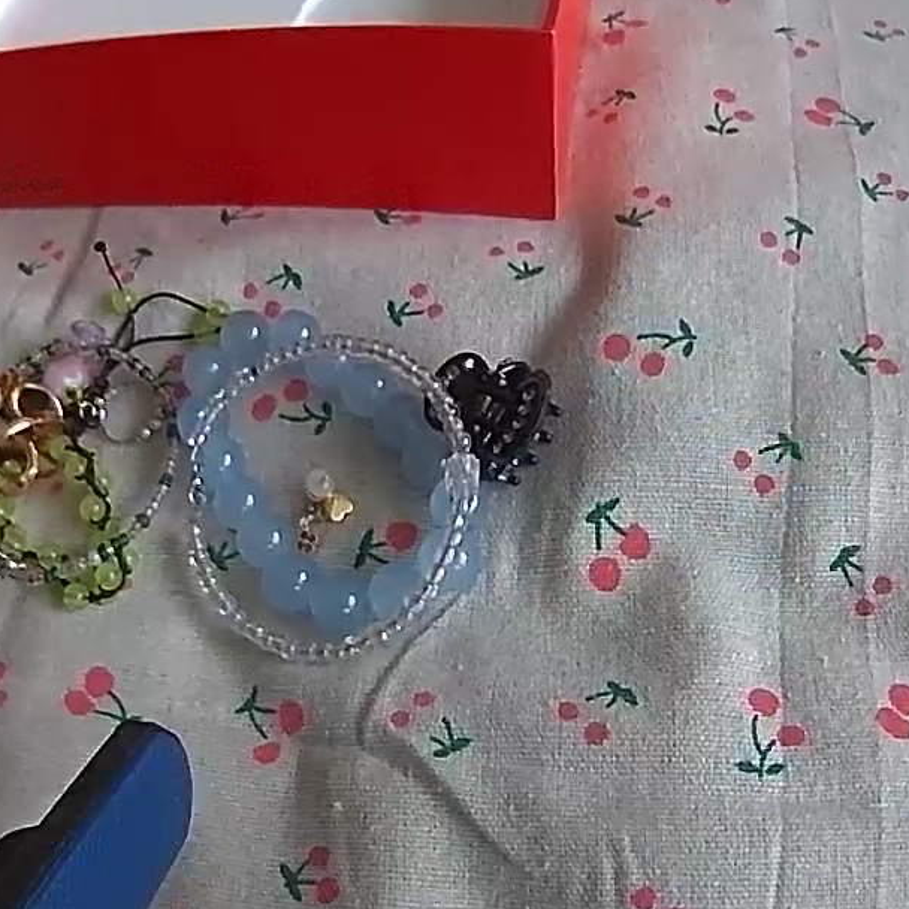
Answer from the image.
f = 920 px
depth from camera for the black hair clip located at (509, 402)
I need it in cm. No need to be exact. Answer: 17 centimetres
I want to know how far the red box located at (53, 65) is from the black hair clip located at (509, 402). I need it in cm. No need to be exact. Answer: 13 centimetres
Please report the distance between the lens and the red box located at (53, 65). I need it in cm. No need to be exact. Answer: 17 centimetres
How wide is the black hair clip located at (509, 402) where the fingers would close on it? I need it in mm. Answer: 18 millimetres
